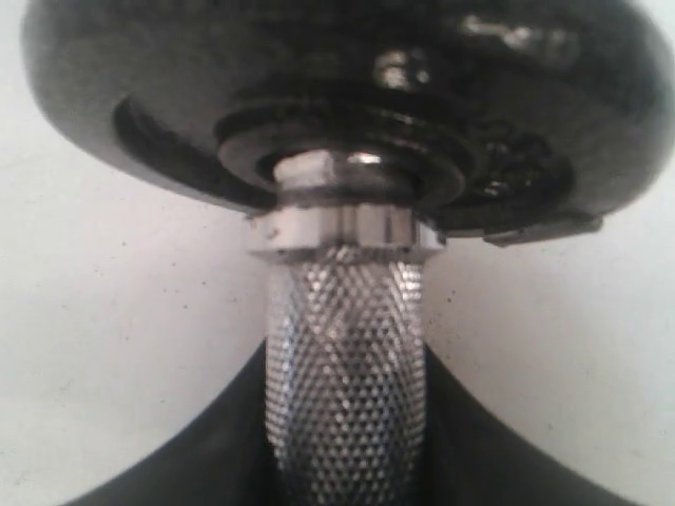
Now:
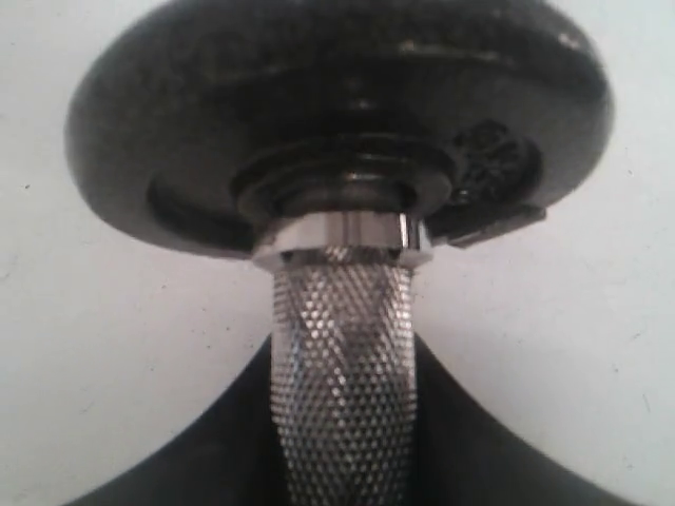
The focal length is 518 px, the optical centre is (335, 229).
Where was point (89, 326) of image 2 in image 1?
[33, 269]
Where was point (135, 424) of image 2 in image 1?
[106, 374]
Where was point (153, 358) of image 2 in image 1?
[112, 299]
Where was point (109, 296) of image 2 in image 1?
[49, 231]
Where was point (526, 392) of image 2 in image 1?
[577, 294]
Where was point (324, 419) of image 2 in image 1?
moved
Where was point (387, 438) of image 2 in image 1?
moved
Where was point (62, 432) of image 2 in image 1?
[30, 389]
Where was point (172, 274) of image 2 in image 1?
[117, 196]
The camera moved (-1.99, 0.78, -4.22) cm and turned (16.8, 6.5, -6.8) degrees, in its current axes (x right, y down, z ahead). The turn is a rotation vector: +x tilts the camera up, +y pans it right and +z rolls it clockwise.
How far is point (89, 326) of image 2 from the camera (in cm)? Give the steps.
In image 1: (33, 269)
Lens distortion: small
Without the rotation = (33, 269) rotated by (-16.8, -6.5, 6.8) degrees = (-87, 393)
Disparity in x = -87 − 89 = -176 px
Pixels from centre = -87 − 335 = -422 px
Depth = (focal length × move right − pixels from centre × move ahead) / disparity = (518 × (-1.99) − (-422) × (-4.22)) / (-176) = (-1030.82 − 1780.84) / (-176) = -2811.66 / (-176) = 16.0 cm
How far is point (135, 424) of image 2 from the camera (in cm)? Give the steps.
In image 1: (106, 374)
Lens distortion: small
Without the rotation = (106, 374) rotated by (-16.8, -6.5, 6.8) degrees = (-36, 535)
Disparity in x = -36 − 135 = -171 px
Pixels from centre = -36 − 335 = -371 px
Depth = (focal length × move right − pixels from centre × move ahead) / disparity = (518 × (-1.99) − (-371) × (-4.22)) / (-171) = (-1030.82 − 1565.62) / (-171) = -2596.44 / (-171) = 15.2 cm
